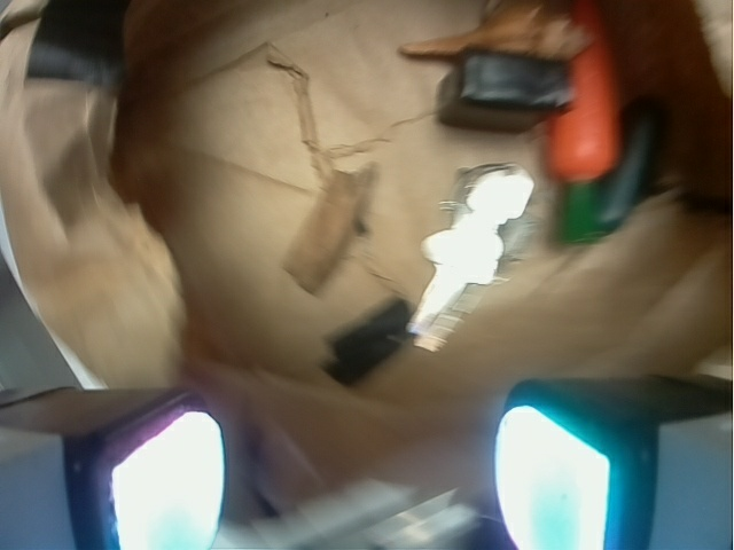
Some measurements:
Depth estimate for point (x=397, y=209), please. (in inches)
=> 7.7 inches
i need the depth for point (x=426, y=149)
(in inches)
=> 7.5 inches
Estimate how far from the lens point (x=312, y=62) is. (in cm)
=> 18.3 centimetres
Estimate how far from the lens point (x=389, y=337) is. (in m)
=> 0.201 metres
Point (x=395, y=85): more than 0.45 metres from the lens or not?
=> Nope
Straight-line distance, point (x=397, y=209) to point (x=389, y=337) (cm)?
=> 6.7 centimetres
